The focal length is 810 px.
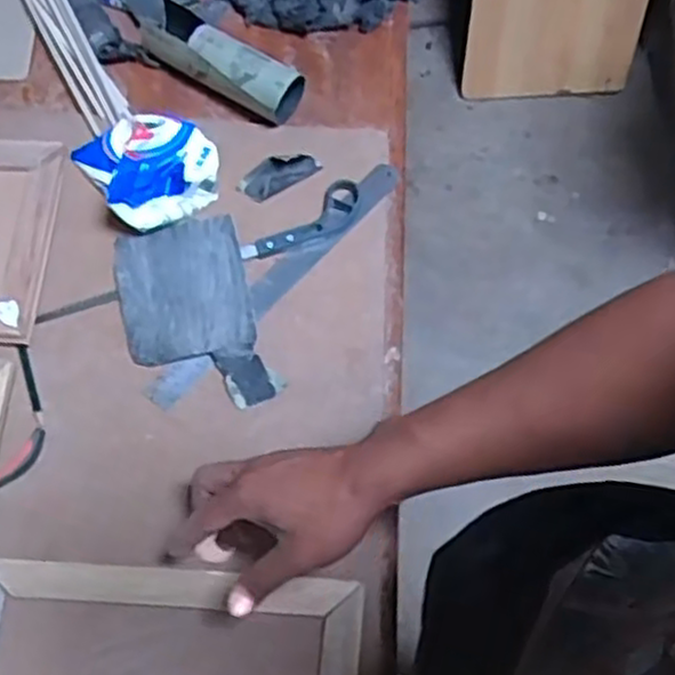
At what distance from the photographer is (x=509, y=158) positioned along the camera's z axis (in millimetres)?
1784

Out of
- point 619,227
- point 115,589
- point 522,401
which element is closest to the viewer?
point 522,401

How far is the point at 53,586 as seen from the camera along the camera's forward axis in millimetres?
599

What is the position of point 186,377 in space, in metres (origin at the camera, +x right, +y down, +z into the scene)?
(-0.130, 0.034, 0.690)

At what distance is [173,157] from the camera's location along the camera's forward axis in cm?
74.9

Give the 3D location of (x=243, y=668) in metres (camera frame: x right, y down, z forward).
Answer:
(-0.069, 0.246, 0.584)

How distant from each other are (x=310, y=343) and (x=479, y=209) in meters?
1.086

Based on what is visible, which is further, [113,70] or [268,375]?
[113,70]

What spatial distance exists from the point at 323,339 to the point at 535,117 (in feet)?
4.189

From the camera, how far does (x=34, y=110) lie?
0.815 m

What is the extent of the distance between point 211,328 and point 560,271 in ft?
3.669

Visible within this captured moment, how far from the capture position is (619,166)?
72.08 inches

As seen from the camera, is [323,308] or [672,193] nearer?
[323,308]

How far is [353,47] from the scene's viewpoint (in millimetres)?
898

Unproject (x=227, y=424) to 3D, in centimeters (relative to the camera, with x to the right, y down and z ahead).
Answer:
(-9.3, 7.3, 67.6)

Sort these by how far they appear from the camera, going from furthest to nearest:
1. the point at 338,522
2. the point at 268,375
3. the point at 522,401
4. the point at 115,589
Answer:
the point at 268,375 → the point at 115,589 → the point at 338,522 → the point at 522,401

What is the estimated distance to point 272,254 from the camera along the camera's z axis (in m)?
0.748

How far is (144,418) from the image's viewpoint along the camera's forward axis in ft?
2.197

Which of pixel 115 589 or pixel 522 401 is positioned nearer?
pixel 522 401

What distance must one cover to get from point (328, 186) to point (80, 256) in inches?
9.49

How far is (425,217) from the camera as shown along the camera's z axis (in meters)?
1.693

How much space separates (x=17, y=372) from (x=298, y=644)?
0.326 metres

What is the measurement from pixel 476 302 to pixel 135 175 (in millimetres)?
989
